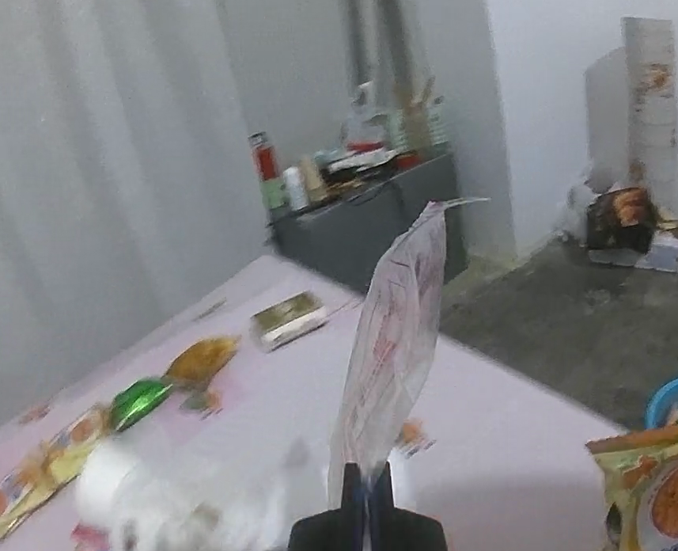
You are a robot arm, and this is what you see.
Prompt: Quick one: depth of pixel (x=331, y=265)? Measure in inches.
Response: approximately 47 inches

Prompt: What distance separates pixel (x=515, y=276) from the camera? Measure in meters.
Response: approximately 1.49 meters

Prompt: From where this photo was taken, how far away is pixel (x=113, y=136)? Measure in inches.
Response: approximately 37 inches

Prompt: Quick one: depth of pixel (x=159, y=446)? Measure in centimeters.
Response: approximately 44 centimeters

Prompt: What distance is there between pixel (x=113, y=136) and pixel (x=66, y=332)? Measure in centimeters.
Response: approximately 45 centimeters

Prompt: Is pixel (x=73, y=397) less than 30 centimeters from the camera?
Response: no

